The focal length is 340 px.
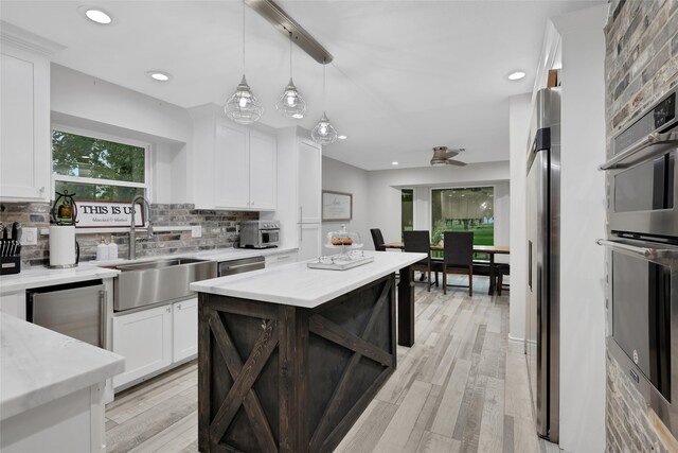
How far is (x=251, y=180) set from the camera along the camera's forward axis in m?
4.11

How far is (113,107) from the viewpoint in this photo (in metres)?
3.00

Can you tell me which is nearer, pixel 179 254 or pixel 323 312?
pixel 323 312

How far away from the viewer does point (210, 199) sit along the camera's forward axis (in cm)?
363

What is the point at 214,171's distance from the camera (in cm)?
360

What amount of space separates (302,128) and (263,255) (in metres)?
1.74

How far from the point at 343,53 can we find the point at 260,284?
1.72m

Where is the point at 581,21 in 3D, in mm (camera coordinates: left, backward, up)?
(-1234, -1756, 1043)

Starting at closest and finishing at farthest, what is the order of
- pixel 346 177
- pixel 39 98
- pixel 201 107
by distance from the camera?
1. pixel 39 98
2. pixel 201 107
3. pixel 346 177

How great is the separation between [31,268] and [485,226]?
7463 mm

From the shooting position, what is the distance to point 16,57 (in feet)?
7.18

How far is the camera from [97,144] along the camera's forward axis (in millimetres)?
3158

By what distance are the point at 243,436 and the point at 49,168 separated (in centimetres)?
218

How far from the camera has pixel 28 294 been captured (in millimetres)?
2025

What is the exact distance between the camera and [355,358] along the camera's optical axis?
2139mm

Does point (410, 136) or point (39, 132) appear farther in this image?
point (410, 136)

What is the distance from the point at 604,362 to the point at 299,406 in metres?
1.54

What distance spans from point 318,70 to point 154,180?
210 centimetres

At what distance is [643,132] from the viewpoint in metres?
1.23

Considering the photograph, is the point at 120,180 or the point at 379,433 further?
the point at 120,180

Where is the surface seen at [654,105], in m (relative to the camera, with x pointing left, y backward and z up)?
(-1.03, -1.13, 0.40)

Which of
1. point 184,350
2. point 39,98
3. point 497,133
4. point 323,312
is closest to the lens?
point 323,312

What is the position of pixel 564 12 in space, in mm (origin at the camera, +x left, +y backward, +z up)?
(-1274, -1949, 1211)
